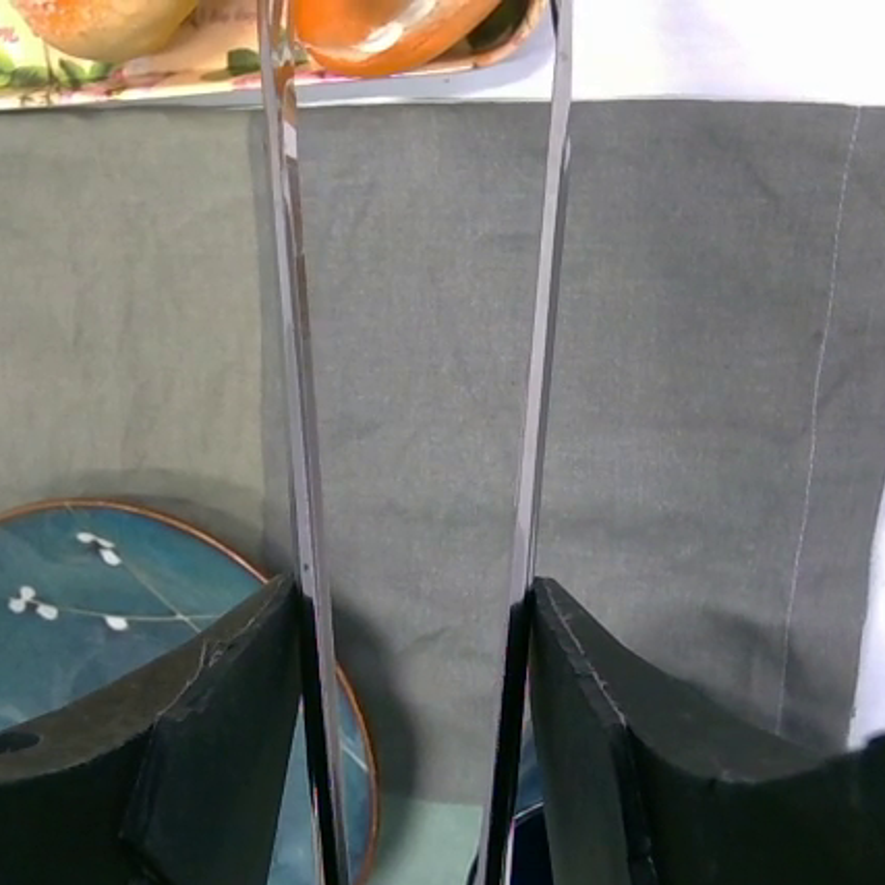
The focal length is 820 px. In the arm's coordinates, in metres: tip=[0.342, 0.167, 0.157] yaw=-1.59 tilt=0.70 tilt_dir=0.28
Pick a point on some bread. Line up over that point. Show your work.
Bread: at (117, 40)
Spot straight below the gripper: (531, 465)
Offset right in the picture ≈ -0.130 m
Offset up in the picture ≈ 0.137 m
Picture right, in the arm's axes = (cos(yaw), sin(yaw)) = (cos(-1.59), sin(-1.59)) = (-0.019, -1.000)
Picture up, in the arm's axes = (-sin(yaw), cos(yaw)) = (1.000, -0.019)
Move = offset right × picture right + offset up × picture up = -0.130 × (-0.019, -1.000) + 0.137 × (1.000, -0.019) = (0.139, 0.127) m
Goal = tip + move = (0.342, 0.167) + (0.139, 0.127) = (0.481, 0.294) m
Distance to move = √(0.139² + 0.127²) = 0.188 m
Lined up already (within 0.02 m)? 0.188 ≥ 0.02, so no
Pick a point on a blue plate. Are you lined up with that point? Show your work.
Blue plate: at (61, 595)
Spot straight below the gripper: (531, 465)
Offset right in the picture ≈ -0.189 m
Offset up in the picture ≈ -0.060 m
Picture right, in the arm's axes = (cos(yaw), sin(yaw)) = (cos(-1.59), sin(-1.59)) = (-0.019, -1.000)
Picture up, in the arm's axes = (-sin(yaw), cos(yaw)) = (1.000, -0.019)
Move = offset right × picture right + offset up × picture up = -0.189 × (-0.019, -1.000) + (-0.060) × (1.000, -0.019) = (-0.056, 0.190) m
Goal = tip + move = (0.342, 0.167) + (-0.056, 0.190) = (0.286, 0.357) m
Distance to move = √((-0.056)² + 0.190²) = 0.198 m
Lined up (within 0.02 m)? 0.198 ≥ 0.02, so no
